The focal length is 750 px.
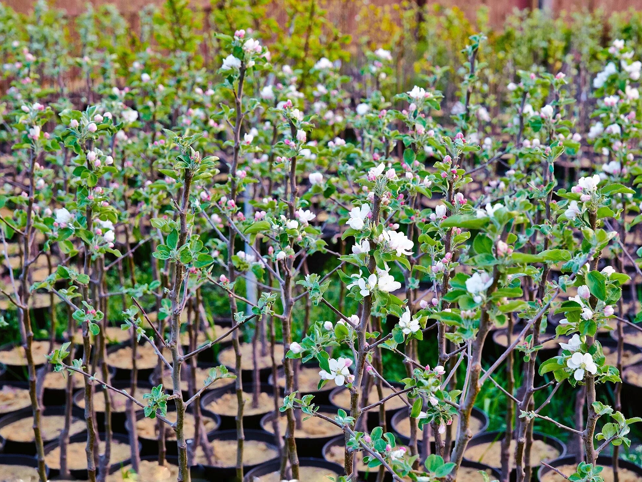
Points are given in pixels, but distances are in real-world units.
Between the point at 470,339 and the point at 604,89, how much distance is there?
2.18 metres

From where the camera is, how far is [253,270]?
8.46 ft

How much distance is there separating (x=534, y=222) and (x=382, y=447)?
178cm

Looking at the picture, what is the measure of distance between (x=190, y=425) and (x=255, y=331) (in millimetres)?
606

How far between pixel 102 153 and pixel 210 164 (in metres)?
0.46

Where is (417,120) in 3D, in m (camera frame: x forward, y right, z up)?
(2.62, 0.34, 0.42)

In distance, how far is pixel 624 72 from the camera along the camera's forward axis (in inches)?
123

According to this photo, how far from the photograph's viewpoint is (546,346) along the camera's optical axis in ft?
13.2

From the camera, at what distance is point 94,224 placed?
2.40m

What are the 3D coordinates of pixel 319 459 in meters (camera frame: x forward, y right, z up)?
(3.15, -0.01, -0.92)

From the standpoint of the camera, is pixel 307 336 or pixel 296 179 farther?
pixel 296 179

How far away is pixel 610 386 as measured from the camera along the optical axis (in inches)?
149

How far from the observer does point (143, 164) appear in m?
3.93

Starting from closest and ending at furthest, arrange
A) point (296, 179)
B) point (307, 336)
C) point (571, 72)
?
1. point (307, 336)
2. point (296, 179)
3. point (571, 72)

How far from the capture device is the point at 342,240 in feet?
8.25

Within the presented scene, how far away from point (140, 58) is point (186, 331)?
1628mm

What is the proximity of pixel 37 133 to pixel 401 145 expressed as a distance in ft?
12.2

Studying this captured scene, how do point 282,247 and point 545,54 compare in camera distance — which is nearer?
point 282,247

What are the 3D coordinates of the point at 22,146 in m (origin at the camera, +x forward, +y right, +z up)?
(2.60, -1.05, 0.33)

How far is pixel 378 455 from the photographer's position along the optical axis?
5.33ft

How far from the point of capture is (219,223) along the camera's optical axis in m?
3.10

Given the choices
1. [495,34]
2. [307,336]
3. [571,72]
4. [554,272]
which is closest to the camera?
[307,336]

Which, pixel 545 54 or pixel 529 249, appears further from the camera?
pixel 545 54
